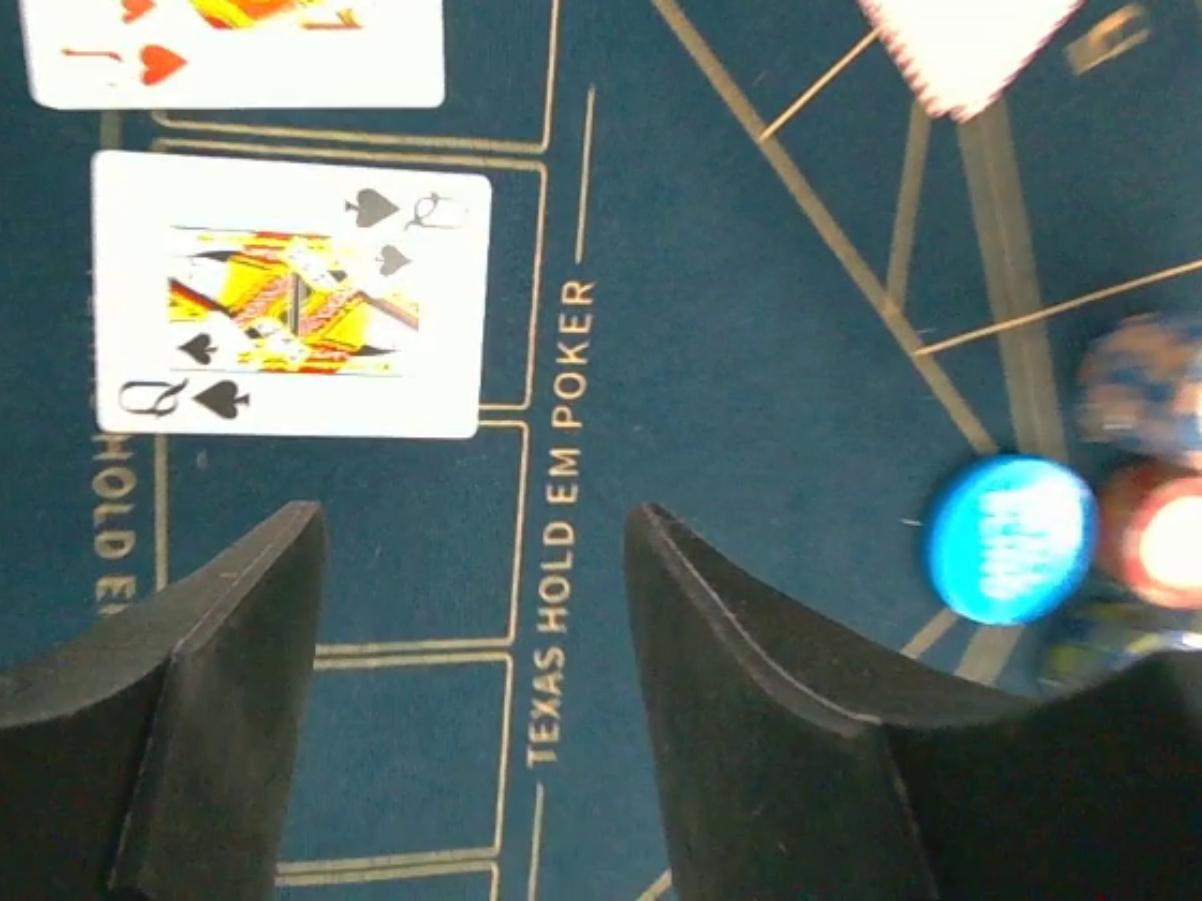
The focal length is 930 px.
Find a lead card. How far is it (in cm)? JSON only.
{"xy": [288, 273], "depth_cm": 21.4}
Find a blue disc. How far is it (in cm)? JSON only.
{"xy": [1014, 513], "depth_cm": 26.0}
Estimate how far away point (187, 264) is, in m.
0.209
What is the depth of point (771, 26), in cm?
22.6
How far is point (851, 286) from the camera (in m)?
0.244
